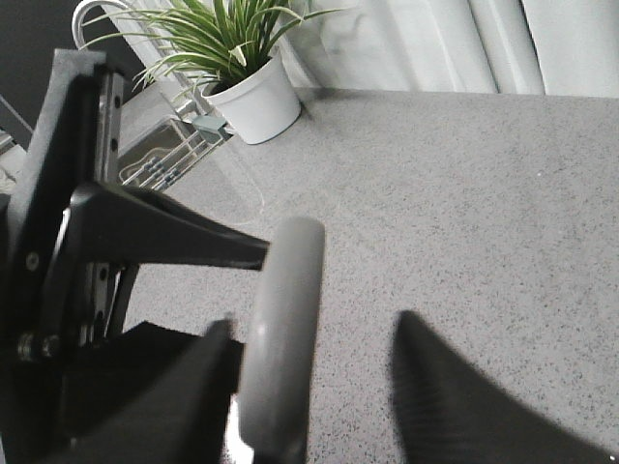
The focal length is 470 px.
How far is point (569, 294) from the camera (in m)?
0.398
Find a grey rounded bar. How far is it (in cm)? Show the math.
Location: (276, 338)
Edge pixels: (249, 335), (315, 342)
Size in the image = sqrt((315 - 249)^2 + (342 - 335)^2) = 66 px
Physical size: about 1.1 cm
Depth = focal length * physical size / size in the image = 470 * 1.1 / 66 = 7.8 cm
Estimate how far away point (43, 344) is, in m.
0.150
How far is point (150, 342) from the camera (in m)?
0.158
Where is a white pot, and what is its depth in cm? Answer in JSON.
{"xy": [253, 97], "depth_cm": 93.5}
